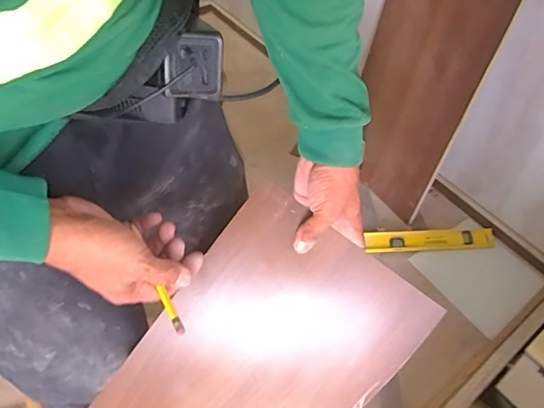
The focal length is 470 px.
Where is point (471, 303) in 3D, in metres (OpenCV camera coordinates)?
(0.524, 0.263, 1.179)

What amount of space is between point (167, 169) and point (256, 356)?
9.70 inches

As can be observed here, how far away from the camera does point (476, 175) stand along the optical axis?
129.6cm

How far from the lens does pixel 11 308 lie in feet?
1.551

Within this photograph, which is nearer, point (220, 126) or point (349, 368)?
point (349, 368)

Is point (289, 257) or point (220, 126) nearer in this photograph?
point (289, 257)

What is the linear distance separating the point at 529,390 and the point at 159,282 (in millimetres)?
979

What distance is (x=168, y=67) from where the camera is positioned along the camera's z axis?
387mm

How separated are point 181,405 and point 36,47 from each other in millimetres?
454

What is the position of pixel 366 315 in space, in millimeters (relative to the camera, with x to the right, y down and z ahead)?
(111, 131, 542)

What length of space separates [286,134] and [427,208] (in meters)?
0.582

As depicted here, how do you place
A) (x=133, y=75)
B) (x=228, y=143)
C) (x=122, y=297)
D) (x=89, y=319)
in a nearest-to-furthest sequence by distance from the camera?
(x=133, y=75) → (x=122, y=297) → (x=89, y=319) → (x=228, y=143)

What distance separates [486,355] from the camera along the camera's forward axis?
1086 mm

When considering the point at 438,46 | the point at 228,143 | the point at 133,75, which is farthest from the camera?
the point at 438,46

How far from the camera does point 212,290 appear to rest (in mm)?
564

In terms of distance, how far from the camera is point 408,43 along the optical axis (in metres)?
1.175

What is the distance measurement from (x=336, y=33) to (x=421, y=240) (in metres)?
0.977

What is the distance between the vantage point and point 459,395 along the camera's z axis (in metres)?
1.026

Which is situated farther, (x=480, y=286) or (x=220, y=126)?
(x=480, y=286)

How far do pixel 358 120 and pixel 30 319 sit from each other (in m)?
0.370

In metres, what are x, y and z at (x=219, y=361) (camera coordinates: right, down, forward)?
(-0.060, 0.187, 0.574)

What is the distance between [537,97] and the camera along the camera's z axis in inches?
40.83

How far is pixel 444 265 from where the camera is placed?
4.088 feet
